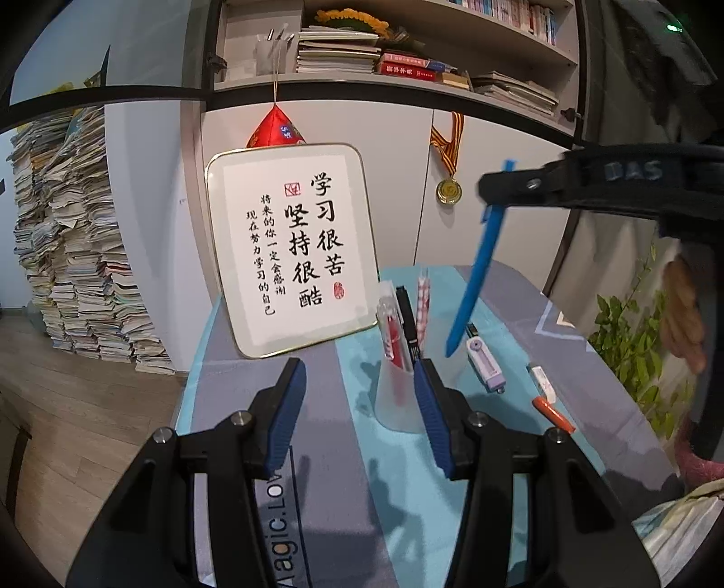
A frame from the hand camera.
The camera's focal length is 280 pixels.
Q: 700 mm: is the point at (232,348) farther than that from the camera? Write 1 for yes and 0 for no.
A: 0
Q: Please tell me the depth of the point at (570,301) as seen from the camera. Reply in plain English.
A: In camera coordinates, the point at (570,301) has a depth of 827 mm.
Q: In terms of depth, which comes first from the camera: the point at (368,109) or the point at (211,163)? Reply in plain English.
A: Weighing the point at (368,109) against the point at (211,163) for camera distance, the nearer is the point at (211,163).
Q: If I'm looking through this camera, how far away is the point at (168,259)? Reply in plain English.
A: The scene depth at the point at (168,259) is 551 mm.
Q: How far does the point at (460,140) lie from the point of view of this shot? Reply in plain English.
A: The z-distance from the camera to the point at (460,140) is 560 mm.
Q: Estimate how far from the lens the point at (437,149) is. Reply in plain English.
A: From the viewpoint of this photo, the point at (437,149) is 558 mm away.
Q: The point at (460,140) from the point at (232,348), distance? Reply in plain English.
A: Between the point at (460,140) and the point at (232,348), the distance is 637 mm.
